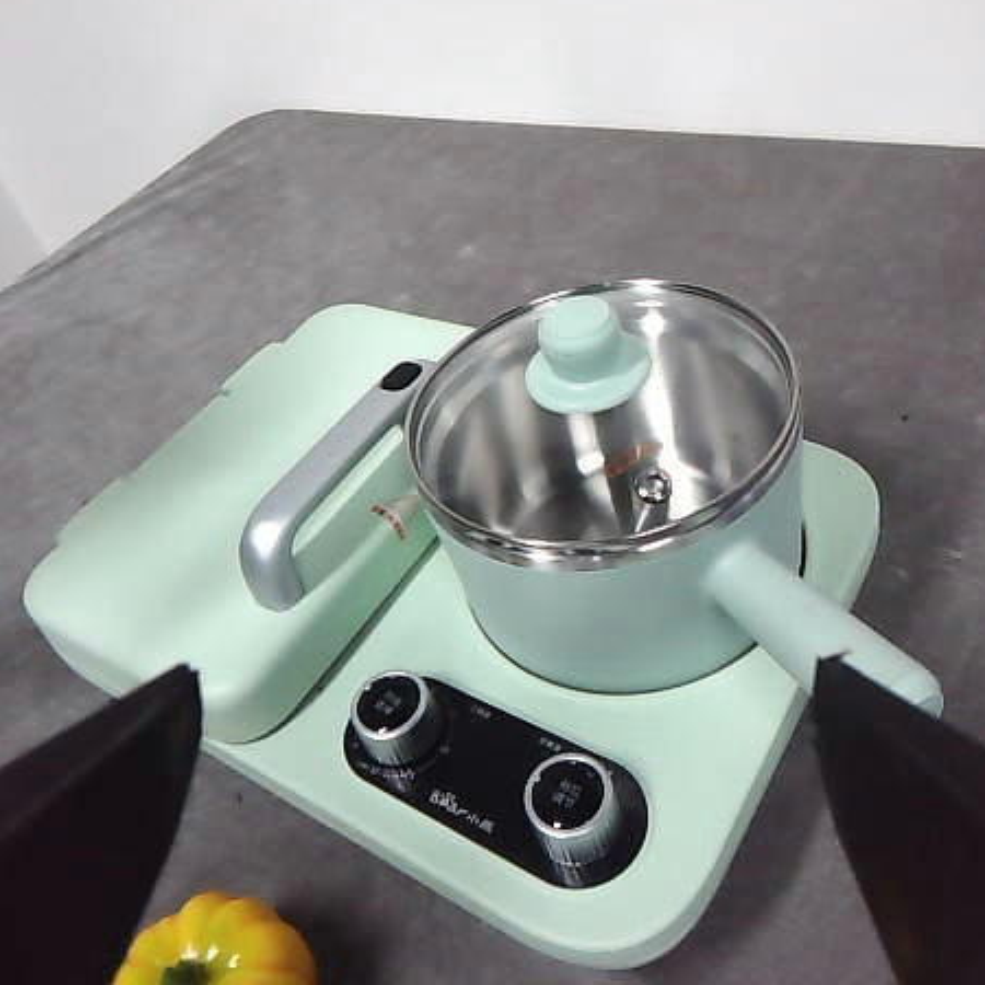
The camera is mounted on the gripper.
> gap between jaw tips and the lid located at (611, 416)? Use a full sentence.
The gap from the gripper tips to the lid located at (611, 416) is around 0.262 m.
> how much to nudge the hand left or right for the yellow pumpkin located at (222, 940)
Use a full sentence.
The lateral move that lines the hand up with the yellow pumpkin located at (222, 940) is 0.105 m left.
> Based on the hand-eye camera, up or down to aim at the yellow pumpkin located at (222, 940)? Use a full sentence.
For the jaws to point directly at the yellow pumpkin located at (222, 940), the camera frame direction is down.
> how far do the fingers have to go forward to get to the yellow pumpkin located at (222, 940)
Use a full sentence.
For the fingertips to be even with the yellow pumpkin located at (222, 940), the arm must advance 0.173 m.
